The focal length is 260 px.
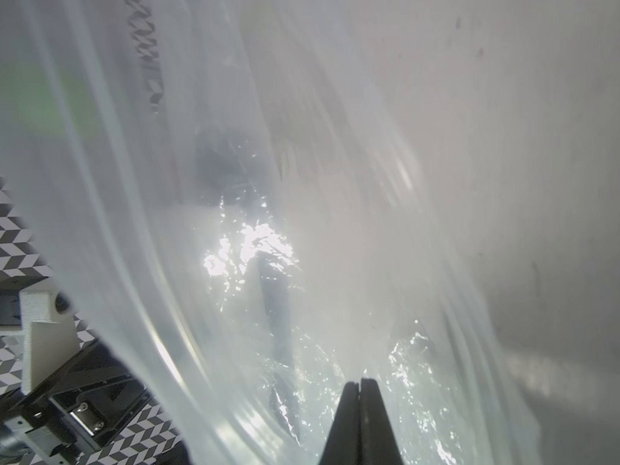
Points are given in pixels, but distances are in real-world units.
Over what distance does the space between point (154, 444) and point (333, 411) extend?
0.611m

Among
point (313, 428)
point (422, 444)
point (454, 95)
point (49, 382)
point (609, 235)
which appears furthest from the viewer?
point (49, 382)

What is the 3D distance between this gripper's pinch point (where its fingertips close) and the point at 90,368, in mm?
265

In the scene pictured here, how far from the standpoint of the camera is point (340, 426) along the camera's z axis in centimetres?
6.7

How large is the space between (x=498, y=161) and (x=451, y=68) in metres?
0.027

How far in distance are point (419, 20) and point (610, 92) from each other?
2.00 inches

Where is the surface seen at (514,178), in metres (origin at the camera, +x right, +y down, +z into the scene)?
(0.050, -0.012, 0.061)

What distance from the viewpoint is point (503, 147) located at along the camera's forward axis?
0.202ft

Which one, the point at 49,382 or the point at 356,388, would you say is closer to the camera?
the point at 356,388

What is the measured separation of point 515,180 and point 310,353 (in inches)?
4.89

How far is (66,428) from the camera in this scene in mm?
232

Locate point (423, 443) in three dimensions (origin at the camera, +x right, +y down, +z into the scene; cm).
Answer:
(4.4, 7.5, 9.5)

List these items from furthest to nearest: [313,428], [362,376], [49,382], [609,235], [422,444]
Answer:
[49,382] → [313,428] → [362,376] → [422,444] → [609,235]

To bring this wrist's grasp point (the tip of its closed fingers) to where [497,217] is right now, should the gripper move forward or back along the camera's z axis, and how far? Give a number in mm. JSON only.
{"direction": "back", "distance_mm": 28}

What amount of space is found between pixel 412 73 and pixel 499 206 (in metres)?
0.045

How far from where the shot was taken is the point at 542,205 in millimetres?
57

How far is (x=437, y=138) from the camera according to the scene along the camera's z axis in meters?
0.075

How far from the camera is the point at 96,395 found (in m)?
0.241

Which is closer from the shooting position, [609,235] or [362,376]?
[609,235]

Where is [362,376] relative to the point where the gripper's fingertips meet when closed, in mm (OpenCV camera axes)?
(13, 10, 26)

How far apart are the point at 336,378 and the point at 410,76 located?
0.422 ft

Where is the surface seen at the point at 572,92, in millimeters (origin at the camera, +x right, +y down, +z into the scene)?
(54, -27, 50)

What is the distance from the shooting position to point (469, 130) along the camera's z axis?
67mm

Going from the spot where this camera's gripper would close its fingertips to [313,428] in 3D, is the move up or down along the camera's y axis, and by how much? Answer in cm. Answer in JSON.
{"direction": "down", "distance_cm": 5.7}

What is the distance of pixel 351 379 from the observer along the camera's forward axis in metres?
0.125

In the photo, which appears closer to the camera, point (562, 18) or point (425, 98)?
point (562, 18)

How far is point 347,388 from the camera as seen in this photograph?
8.3 cm
